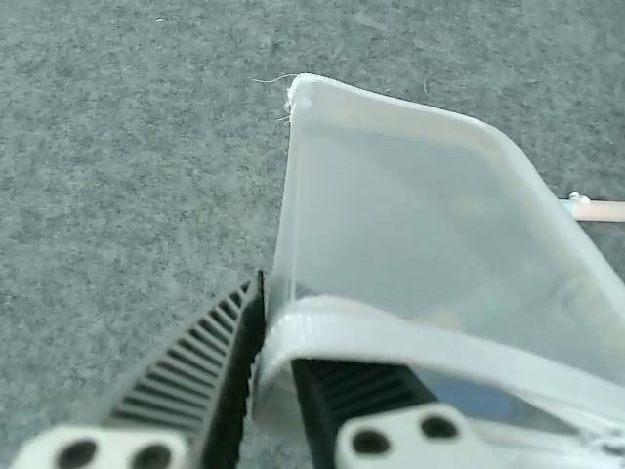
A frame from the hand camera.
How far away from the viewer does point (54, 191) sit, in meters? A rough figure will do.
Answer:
about 0.27 meters
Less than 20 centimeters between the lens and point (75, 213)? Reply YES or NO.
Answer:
NO
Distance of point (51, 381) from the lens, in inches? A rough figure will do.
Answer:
about 9 inches
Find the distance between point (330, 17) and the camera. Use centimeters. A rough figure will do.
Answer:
about 34 centimeters
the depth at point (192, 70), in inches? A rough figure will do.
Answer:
about 12 inches
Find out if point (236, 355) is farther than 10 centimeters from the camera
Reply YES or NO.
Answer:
NO
